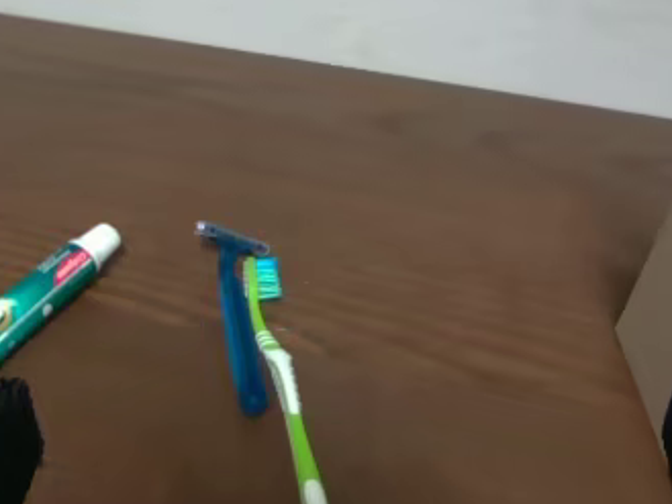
tool tip to the white cap along axis (metres):
0.225
the green toothbrush left-right offset relative to the gripper (metres):
0.040 left
end effector approach distance the green toothbrush (metres):
0.228
